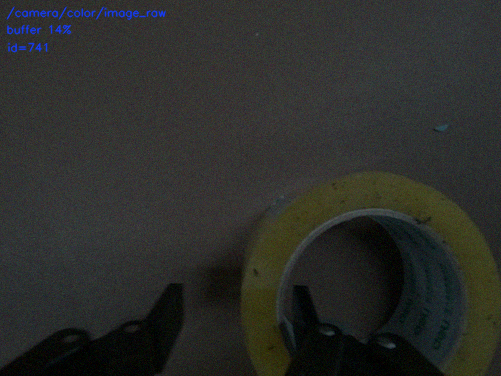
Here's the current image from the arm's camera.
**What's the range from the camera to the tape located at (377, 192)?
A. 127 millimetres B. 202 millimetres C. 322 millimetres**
A

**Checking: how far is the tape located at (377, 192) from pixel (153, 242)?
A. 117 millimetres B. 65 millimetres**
A

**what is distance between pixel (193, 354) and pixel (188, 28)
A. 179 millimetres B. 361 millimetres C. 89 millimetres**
A

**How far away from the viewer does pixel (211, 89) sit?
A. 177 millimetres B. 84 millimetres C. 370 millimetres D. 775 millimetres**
A

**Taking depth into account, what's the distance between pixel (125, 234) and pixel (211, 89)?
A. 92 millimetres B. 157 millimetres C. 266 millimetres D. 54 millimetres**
A

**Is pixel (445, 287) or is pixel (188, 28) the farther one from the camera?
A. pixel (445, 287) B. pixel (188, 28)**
B

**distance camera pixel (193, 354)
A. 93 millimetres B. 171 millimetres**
B

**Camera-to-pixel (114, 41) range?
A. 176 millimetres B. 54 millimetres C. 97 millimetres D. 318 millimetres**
A

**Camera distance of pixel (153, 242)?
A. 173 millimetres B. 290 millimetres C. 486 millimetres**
A

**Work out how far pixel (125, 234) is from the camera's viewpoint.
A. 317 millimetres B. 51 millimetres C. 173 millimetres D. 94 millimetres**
C

